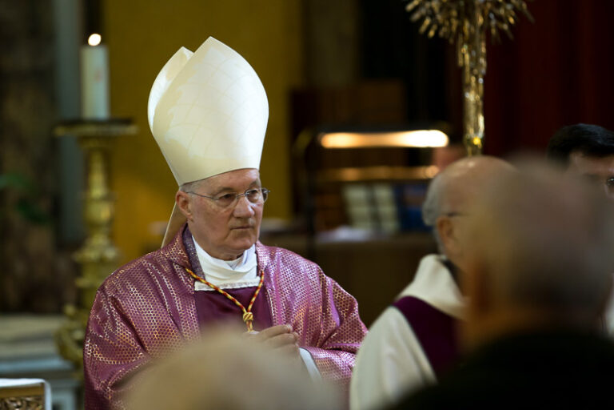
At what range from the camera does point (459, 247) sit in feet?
12.7

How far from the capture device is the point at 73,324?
6.97m

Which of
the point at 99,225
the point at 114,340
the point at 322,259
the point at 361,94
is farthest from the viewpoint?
the point at 361,94

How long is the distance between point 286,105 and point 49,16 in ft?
7.33

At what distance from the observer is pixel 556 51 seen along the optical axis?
44.0 feet

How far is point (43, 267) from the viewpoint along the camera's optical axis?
14817 millimetres

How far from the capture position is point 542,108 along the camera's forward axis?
13568mm

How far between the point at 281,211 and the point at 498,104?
8.18 feet

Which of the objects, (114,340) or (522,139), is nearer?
(114,340)

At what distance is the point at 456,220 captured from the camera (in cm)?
394

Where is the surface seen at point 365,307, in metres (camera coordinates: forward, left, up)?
(9.17, -0.30, -0.52)

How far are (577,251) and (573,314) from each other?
0.08m

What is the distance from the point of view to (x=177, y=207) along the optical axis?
5421 millimetres

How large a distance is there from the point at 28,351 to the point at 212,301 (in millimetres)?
5946

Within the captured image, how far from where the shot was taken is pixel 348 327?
5.35 m

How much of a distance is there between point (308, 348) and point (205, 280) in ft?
1.51

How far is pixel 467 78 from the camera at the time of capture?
569cm

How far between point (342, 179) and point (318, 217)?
0.57 m

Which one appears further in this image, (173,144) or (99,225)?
(99,225)

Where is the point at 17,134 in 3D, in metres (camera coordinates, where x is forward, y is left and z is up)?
(14.73, 2.35, 0.57)

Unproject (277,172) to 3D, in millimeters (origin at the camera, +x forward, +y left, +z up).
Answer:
(15668, 258, 279)

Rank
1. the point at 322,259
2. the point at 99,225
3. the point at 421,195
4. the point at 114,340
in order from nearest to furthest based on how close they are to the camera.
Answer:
the point at 114,340 < the point at 99,225 < the point at 322,259 < the point at 421,195

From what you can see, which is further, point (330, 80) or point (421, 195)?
point (330, 80)
